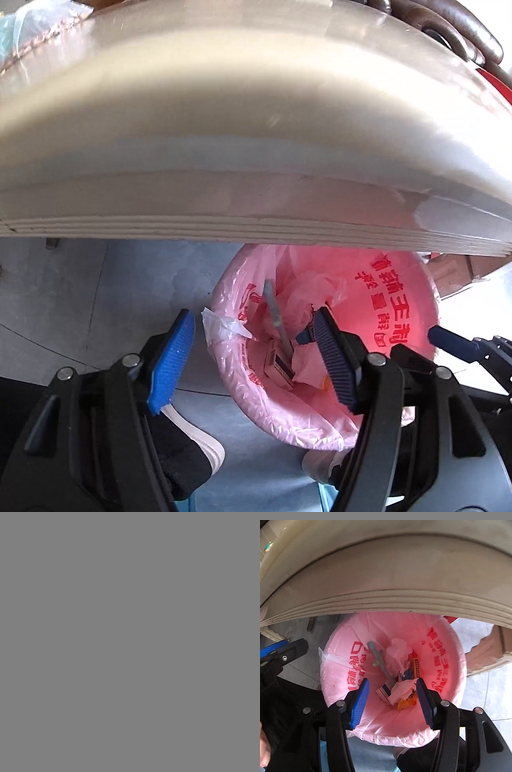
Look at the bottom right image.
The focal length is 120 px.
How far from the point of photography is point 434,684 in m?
0.233

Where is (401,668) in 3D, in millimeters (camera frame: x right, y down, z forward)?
(42, 63, 331)

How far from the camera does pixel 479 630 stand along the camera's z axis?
40.4 centimetres

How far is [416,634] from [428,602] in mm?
174

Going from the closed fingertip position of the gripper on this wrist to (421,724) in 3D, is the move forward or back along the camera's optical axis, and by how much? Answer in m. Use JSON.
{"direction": "forward", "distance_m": 0.022}

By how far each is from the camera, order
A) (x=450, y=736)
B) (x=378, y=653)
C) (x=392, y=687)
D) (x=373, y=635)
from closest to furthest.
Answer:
(x=450, y=736) < (x=373, y=635) < (x=378, y=653) < (x=392, y=687)

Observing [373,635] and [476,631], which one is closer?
[373,635]

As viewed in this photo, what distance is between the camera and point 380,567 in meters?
0.066

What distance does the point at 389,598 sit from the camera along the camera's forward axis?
0.318ft

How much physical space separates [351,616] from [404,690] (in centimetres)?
22.7

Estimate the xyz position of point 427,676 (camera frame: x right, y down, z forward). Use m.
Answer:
(0.105, 0.080, 0.286)

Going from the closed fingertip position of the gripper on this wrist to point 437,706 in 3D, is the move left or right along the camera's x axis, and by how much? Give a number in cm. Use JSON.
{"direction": "right", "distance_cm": 2.8}

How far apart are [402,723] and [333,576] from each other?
23.4 centimetres

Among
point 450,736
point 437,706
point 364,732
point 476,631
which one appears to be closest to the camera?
point 450,736

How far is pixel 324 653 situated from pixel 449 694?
9.11 inches

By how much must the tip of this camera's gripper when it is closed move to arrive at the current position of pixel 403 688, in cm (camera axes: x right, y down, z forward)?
(3.8, 7.5, 18.2)

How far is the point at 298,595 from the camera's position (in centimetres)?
10.2

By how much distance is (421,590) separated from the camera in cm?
7.9

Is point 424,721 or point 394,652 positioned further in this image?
point 394,652

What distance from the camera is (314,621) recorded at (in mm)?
693

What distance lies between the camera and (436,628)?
0.646 ft

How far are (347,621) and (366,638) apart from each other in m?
0.070

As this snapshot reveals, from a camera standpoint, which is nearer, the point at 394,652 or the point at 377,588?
the point at 377,588

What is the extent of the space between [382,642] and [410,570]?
258 mm

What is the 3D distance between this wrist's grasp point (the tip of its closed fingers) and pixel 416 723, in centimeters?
10.1

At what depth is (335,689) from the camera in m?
0.212

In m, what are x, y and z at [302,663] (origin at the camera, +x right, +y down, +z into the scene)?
(-0.520, 0.101, 0.605)
